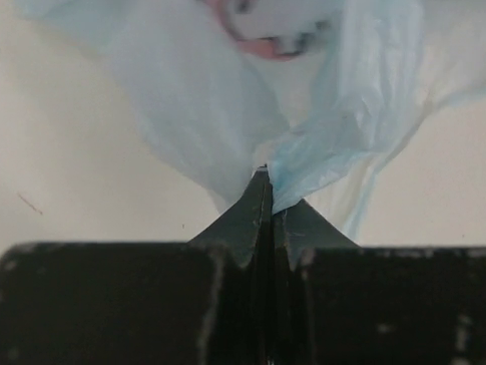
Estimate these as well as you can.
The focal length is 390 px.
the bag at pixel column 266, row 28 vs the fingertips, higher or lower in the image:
higher
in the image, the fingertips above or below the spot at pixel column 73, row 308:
above
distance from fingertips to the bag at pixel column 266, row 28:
15.2 cm
